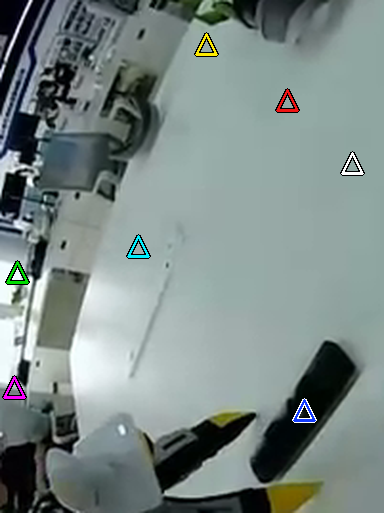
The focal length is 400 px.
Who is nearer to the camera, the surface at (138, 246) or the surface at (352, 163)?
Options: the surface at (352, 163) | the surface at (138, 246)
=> the surface at (352, 163)
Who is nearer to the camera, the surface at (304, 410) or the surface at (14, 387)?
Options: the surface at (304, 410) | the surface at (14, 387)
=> the surface at (304, 410)
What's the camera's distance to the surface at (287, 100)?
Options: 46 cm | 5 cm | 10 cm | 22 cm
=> 46 cm
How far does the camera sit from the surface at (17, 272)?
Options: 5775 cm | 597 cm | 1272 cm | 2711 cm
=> 597 cm
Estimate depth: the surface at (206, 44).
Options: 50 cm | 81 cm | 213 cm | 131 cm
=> 81 cm
